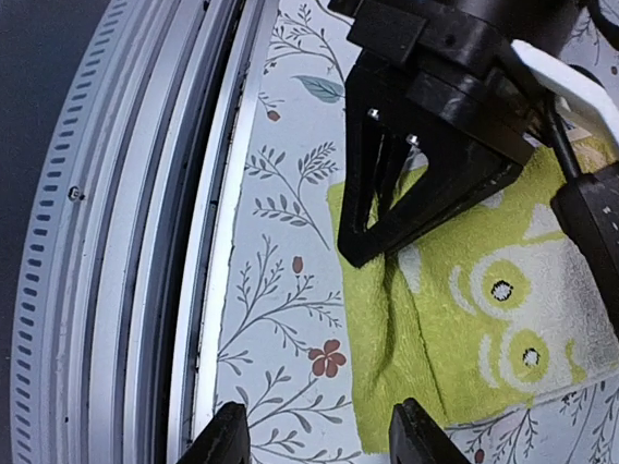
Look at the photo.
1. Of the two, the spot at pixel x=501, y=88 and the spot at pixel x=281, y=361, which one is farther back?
The spot at pixel x=281, y=361
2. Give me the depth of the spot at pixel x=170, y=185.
Approx. 21.4 cm
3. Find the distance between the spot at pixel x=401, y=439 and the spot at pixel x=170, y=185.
Approx. 18.8 cm
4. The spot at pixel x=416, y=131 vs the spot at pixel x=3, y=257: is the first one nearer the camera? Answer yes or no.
Yes
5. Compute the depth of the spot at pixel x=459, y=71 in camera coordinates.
Approx. 8.5 cm
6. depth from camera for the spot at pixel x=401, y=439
Approx. 8.3 cm
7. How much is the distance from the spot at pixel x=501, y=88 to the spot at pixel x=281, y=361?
Approx. 15.2 cm
